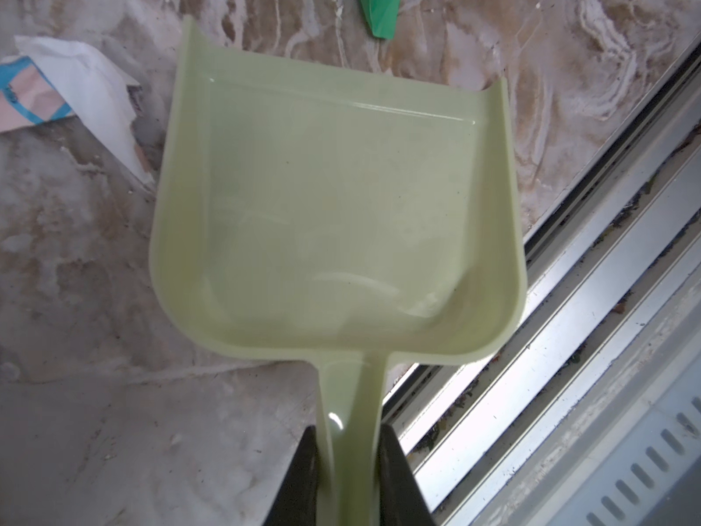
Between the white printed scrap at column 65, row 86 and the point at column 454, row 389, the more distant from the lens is the point at column 454, row 389.
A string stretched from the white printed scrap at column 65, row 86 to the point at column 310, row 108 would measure 9.1 centimetres.
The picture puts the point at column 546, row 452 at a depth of 14.7 centimetres.
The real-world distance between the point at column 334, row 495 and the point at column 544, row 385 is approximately 13.4 centimetres.
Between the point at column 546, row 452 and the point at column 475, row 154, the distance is 14.2 centimetres.
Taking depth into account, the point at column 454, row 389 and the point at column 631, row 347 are 9.2 centimetres apart.
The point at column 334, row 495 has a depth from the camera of 6.4 centimetres.
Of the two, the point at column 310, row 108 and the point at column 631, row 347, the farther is the point at column 631, row 347.
